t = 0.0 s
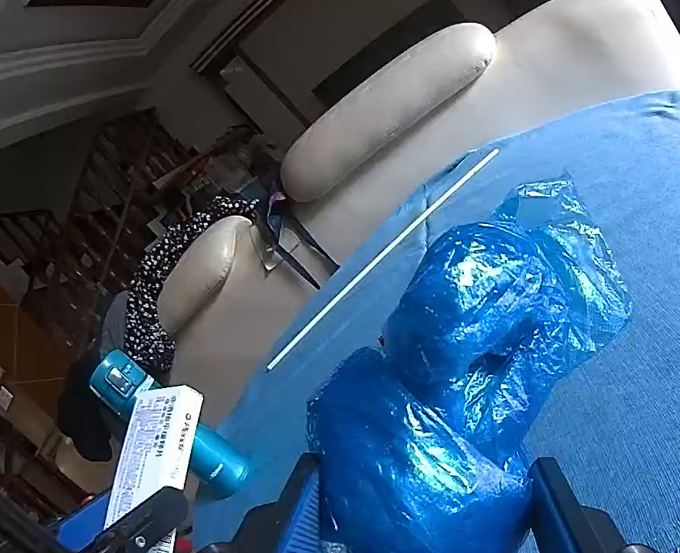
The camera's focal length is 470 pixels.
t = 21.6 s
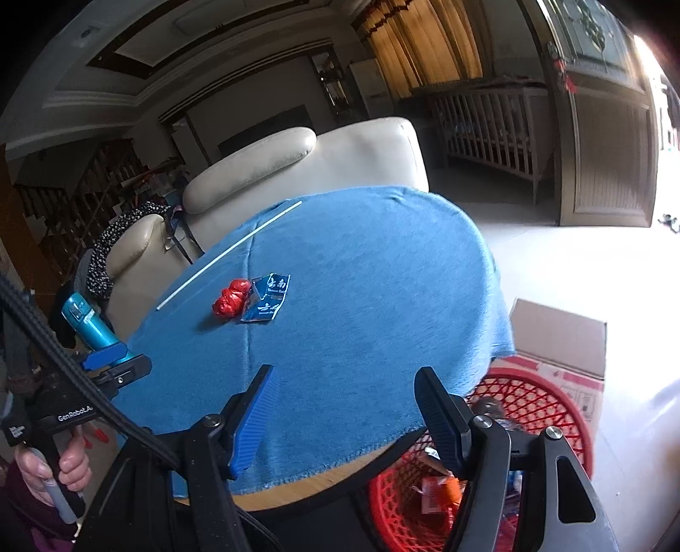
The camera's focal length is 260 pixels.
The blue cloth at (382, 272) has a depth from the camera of 0.4 m.
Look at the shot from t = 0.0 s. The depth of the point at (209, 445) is 0.5 m.
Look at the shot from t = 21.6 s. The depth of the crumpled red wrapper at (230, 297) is 0.4 m.
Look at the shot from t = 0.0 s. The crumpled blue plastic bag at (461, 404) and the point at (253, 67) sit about 5.3 m from each other.
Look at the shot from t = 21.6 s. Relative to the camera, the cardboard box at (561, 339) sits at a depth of 0.4 m.
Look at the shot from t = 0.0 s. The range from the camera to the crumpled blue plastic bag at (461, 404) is 0.1 m.
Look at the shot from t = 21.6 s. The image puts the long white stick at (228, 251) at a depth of 0.7 m.
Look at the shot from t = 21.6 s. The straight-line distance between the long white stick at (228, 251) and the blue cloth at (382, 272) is 0.5 m.
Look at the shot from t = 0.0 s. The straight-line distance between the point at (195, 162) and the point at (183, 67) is 1.9 m.
